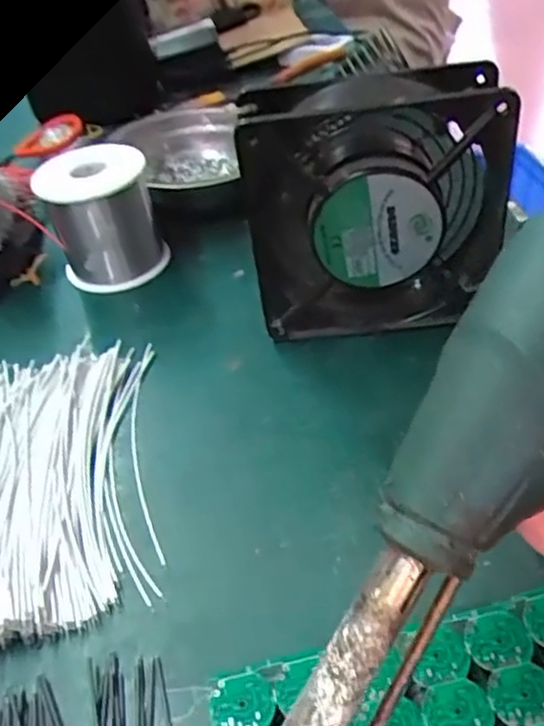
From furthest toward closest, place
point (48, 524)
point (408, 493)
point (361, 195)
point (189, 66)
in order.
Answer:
point (189, 66), point (361, 195), point (48, 524), point (408, 493)

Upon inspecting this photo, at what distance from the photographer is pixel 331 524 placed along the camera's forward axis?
26.6cm

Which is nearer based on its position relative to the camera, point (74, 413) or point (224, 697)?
point (224, 697)

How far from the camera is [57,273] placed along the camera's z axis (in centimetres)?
43.7

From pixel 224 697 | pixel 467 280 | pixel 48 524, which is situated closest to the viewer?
pixel 224 697

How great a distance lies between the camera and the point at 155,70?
0.665m

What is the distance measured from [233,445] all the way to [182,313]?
0.362ft

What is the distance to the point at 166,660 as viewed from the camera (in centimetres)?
23.1

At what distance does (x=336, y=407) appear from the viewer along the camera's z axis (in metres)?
0.319

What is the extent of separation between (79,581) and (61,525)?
0.028m

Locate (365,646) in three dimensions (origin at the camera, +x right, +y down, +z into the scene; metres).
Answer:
(0.021, 0.064, 0.147)

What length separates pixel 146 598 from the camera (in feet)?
0.813

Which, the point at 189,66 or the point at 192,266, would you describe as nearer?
the point at 192,266

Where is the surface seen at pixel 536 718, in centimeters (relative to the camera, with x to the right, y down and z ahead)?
(8.1, 10.8, 19.6)

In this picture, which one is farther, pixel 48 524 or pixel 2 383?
pixel 2 383

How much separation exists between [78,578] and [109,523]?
2.8 cm

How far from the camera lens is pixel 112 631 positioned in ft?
0.789

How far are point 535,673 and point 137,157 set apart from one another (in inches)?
13.33

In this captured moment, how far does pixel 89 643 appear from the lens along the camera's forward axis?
23.7cm

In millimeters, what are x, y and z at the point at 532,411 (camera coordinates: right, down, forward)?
(55, 10, 140)

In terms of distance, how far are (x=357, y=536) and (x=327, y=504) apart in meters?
0.023

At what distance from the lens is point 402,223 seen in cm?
30.9

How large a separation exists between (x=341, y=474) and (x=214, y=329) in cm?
12.8
